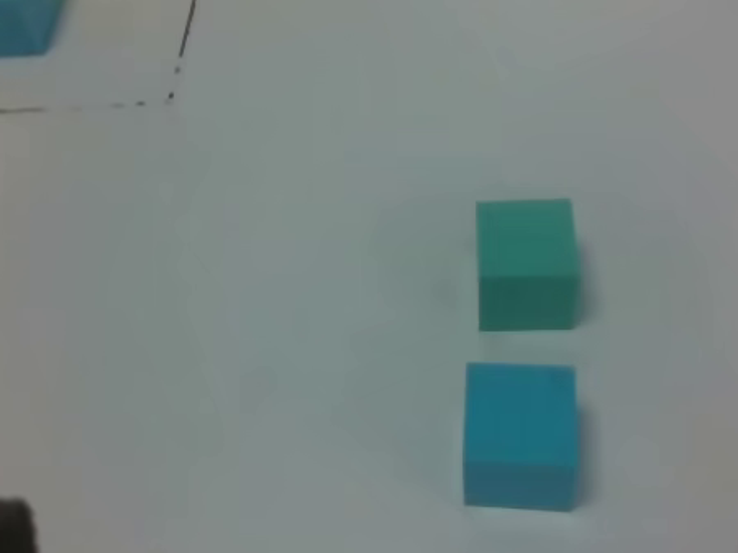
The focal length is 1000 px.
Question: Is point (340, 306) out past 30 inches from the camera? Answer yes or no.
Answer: no

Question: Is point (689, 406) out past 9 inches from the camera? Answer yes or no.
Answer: yes

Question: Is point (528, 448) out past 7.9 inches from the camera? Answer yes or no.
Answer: yes

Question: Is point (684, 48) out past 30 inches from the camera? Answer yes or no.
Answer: no

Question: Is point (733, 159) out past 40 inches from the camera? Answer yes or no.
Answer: no

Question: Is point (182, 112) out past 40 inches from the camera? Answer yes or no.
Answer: no

